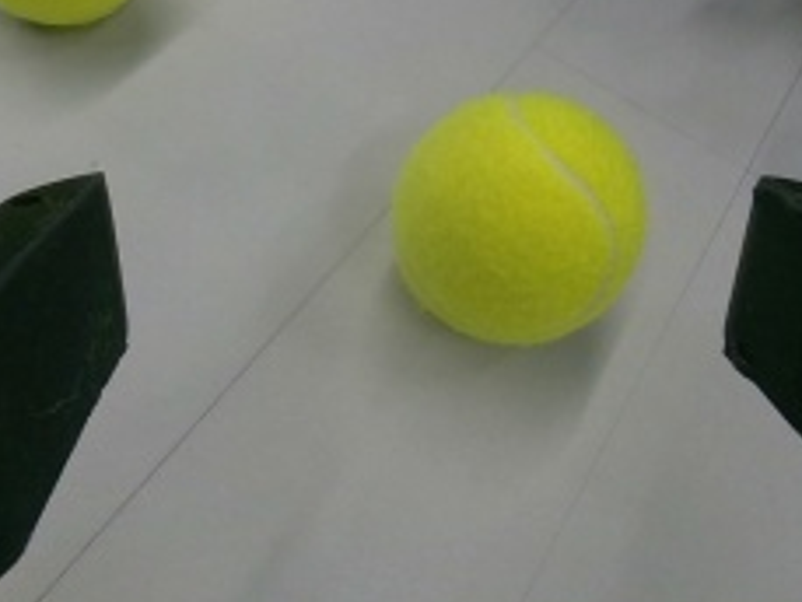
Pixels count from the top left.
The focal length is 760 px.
From this photo, how wide is the tennis ball at (520, 201)? (Unit: centimeters) A rough figure will do.
roughly 6 cm

Estimate how far from the lens the tennis ball at (520, 201) is. (Unit: centimeters) A rough figure will do.
roughly 17 cm

